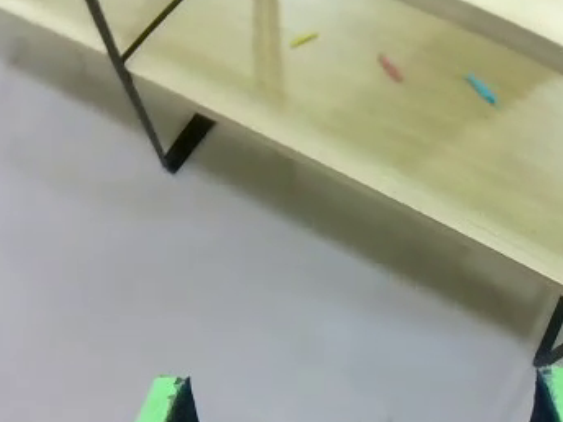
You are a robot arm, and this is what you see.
Find the depth of the surface at 189,218. (in centimetres)

56.3

Find the depth of the surface at 49,251. (in centimetres)

56.2

Find the depth of the surface at 372,368. (in centimetres)

48.7

Find the depth of the surface at 103,98. (in centimetres)

63.5

Find the depth of the surface at 414,192. (in centimetres)

37.4

Find the depth of the surface at 508,205. (in centimetres)

36.4

How far is the surface at 545,0 from where the picture was taken? (in centimetres)

20.9

